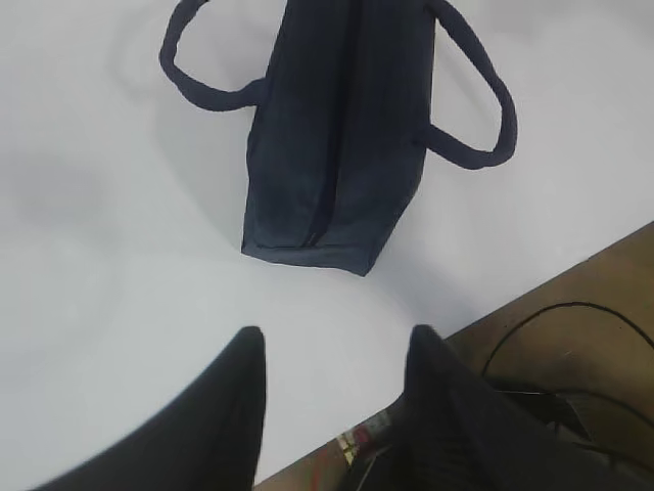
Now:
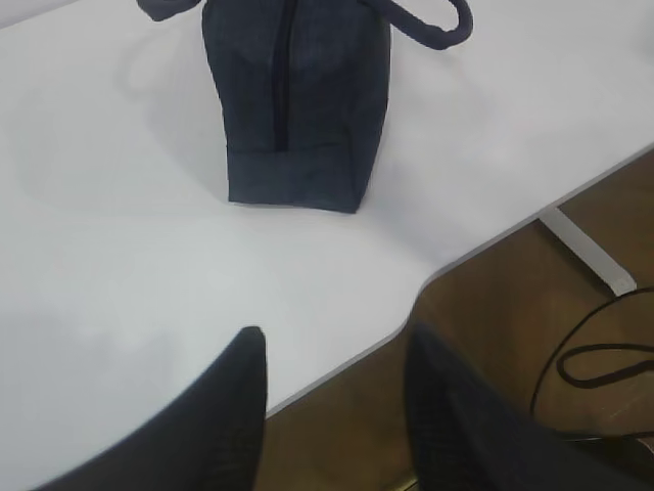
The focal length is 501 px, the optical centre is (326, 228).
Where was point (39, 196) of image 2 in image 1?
[45, 229]
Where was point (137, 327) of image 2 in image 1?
[157, 387]
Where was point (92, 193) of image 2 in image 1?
[101, 230]
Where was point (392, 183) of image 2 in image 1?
[405, 247]
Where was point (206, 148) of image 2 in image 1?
[219, 186]
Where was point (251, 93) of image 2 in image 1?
[289, 212]
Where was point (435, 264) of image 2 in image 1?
hidden
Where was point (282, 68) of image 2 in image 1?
[326, 203]
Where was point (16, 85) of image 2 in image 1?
[2, 76]
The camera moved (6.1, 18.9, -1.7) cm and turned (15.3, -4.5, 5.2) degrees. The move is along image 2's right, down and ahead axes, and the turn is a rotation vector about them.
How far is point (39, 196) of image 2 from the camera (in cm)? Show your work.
Same point in image 1: (45, 229)
Lens distortion: small
With the camera's turn undone = (45, 229) rotated by (-15.3, 4.5, -5.2) degrees = (91, 388)
Disparity in y = 388 - 196 = 192 px
Pixels from centre = 388 - 228 = 160 px
Depth = (focal length * move down - pixels from centre * move ahead) / disparity = (501 * 18.9 - 160 * (-1.7)) / 192 = (9468.9 - (-272)) / 192 = 9740.9 / 192 = 50.7 cm
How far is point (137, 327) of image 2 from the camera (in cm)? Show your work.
Same point in image 1: (157, 387)
Lens distortion: small
With the camera's turn undone = (157, 387) rotated by (-15.3, 4.5, -5.2) degrees = (203, 561)
Disparity in y = 561 - 327 = 234 px
Pixels from centre = 561 - 228 = 333 px
Depth = (focal length * move down - pixels from centre * move ahead) / disparity = (501 * 18.9 - 333 * (-1.7)) / 234 = (9468.9 - (-566.1)) / 234 = 10035 / 234 = 42.9 cm
